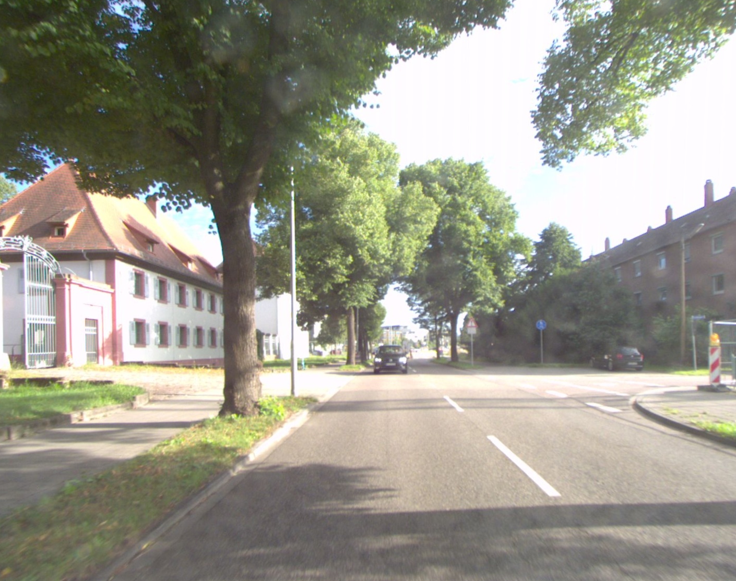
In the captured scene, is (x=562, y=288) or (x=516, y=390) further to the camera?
(x=562, y=288)

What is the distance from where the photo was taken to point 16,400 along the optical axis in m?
12.9

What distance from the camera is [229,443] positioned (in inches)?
282

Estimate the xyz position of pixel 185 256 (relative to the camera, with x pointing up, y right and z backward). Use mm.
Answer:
(2531, -14449, -38952)

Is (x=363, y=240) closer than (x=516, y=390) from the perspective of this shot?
No

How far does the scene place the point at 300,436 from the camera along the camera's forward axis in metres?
8.48

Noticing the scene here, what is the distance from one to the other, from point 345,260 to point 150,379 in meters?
12.8

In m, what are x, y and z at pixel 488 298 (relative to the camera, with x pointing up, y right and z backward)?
(-0.79, 10.28, -39.79)

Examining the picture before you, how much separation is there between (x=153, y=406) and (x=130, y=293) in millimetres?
18017

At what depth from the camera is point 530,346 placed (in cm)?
3517

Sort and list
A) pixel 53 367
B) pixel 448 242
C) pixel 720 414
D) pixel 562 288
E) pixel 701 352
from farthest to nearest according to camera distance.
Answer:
pixel 448 242, pixel 562 288, pixel 701 352, pixel 53 367, pixel 720 414

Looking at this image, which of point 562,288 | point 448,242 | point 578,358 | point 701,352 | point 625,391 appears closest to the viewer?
point 625,391

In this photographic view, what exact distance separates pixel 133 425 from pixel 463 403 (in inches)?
307

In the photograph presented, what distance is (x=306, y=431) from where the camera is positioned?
29.6ft

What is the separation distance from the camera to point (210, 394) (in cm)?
1520

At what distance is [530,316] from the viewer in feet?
119

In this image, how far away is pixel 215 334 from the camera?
41.9 meters

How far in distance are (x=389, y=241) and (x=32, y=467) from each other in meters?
28.9

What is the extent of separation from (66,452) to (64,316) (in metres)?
18.5

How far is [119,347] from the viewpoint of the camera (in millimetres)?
26684

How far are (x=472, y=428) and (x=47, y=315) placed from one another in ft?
73.9

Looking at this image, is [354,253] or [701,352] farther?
[354,253]

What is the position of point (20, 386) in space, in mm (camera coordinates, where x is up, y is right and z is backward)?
(-2939, -10509, -14509)
